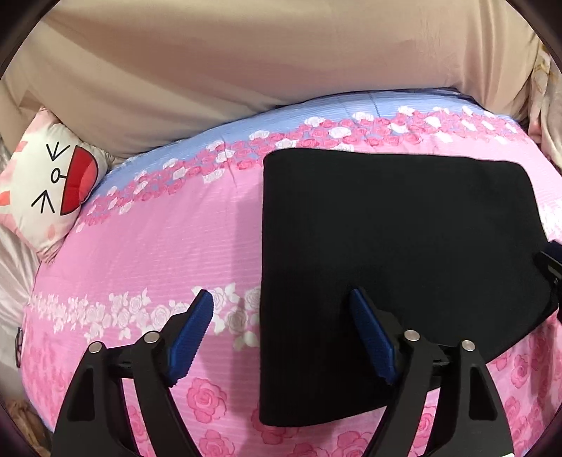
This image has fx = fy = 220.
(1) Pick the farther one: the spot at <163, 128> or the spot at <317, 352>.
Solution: spot at <163, 128>
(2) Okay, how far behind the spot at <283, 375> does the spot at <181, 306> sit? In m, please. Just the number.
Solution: 0.076
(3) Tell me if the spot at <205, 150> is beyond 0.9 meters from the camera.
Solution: no
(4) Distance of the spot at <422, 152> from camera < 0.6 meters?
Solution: yes
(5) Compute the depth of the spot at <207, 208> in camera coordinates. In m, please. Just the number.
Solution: 0.269
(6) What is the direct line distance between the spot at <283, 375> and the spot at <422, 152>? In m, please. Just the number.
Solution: 0.320
